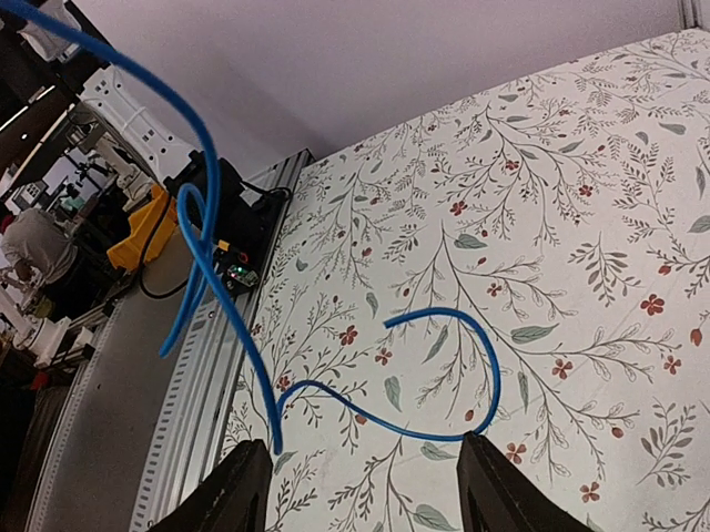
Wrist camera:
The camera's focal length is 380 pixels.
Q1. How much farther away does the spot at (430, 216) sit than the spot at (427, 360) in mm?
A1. 101

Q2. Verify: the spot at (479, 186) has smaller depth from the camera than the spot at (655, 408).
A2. no

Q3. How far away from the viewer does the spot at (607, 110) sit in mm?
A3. 332

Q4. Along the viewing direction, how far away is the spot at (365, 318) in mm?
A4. 336

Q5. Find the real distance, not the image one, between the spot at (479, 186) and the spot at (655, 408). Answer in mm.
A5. 265

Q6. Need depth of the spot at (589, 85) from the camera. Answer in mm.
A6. 373

